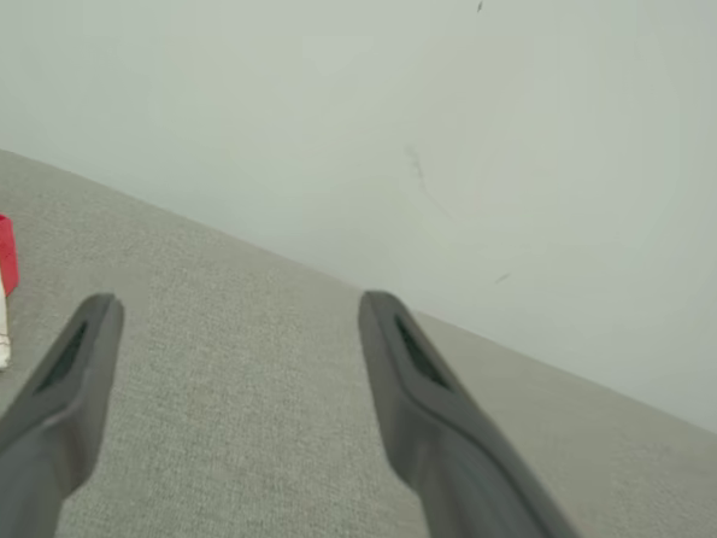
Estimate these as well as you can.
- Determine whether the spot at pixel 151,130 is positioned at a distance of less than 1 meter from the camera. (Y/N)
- Y
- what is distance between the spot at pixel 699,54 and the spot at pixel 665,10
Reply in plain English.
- Estimated: 0.059 meters.
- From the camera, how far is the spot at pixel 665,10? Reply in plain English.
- 0.619 meters, roughly.
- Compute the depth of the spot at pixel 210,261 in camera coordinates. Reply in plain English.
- It's roughly 0.391 meters from the lens.
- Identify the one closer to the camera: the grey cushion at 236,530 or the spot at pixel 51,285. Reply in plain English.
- It's the grey cushion at 236,530.
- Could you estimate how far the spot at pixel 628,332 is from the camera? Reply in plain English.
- Roughly 0.791 meters.
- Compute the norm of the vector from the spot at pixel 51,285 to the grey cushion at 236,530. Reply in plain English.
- Estimated: 0.154 meters.
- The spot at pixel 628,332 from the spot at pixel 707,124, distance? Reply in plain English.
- About 0.250 meters apart.
